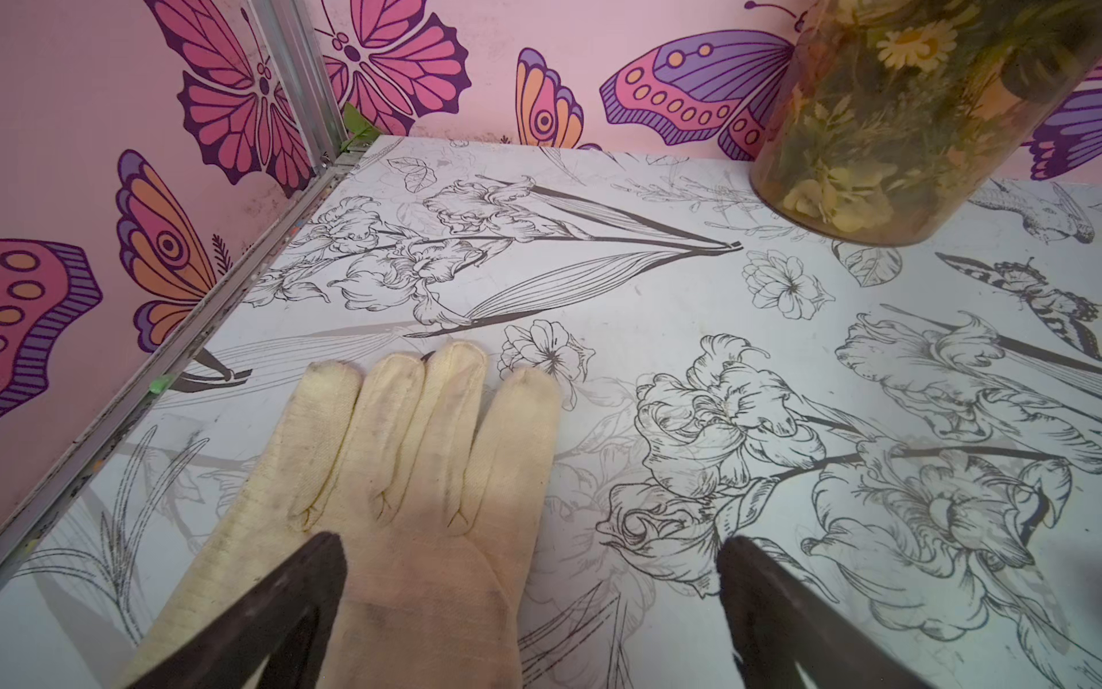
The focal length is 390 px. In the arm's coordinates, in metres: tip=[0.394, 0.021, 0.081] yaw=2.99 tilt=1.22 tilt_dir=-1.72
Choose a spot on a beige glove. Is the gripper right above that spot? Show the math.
Beige glove: at (365, 469)
Where the gripper would land: (531, 616)
Error right in the picture ≈ -0.074 m
Error up in the picture ≈ 0.049 m
Picture right, in the arm's axes = (cos(yaw), sin(yaw)) = (cos(2.99), sin(2.99)) = (-0.989, 0.151)
Picture up, in the arm's axes = (-sin(yaw), cos(yaw)) = (-0.151, -0.989)
Move = error right · picture right + error up · picture up = -0.074 · (-0.989, 0.151) + 0.049 · (-0.151, -0.989) = (0.066, -0.060) m
Goal = tip + move = (0.394, 0.021) + (0.066, -0.060) = (0.460, -0.039) m
Length of the move = √(0.066² + (-0.060)²) = 0.089 m
Lined up (within 0.02 m)? 0.089 ≥ 0.02, so no
